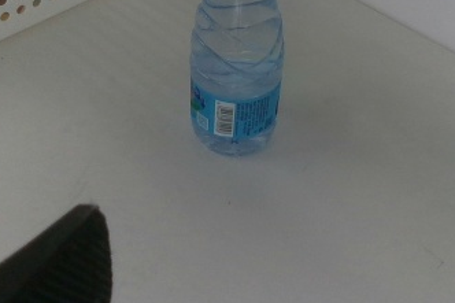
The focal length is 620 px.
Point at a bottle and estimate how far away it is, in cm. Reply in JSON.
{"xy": [235, 62], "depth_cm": 40.4}
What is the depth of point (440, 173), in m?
0.47
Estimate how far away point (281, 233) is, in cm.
41.4
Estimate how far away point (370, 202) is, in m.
0.44
